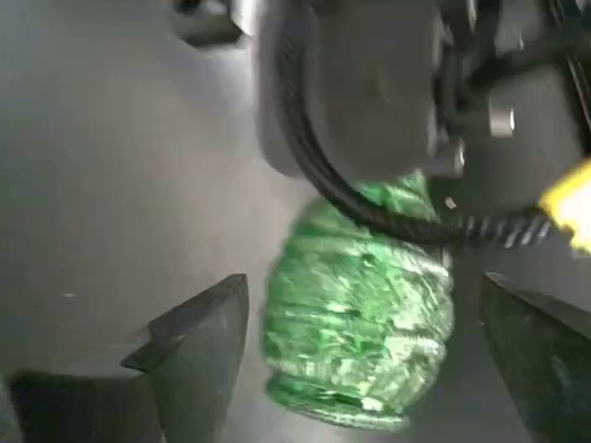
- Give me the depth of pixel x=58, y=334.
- 22 cm
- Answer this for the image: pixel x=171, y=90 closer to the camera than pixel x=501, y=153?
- No
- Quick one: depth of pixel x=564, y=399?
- 7 cm
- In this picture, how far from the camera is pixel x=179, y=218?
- 22 cm
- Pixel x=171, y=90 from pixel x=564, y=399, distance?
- 23 cm
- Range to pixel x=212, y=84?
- 23 cm
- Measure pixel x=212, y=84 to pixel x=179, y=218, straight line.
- 8 cm
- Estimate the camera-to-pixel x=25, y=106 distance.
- 25 cm
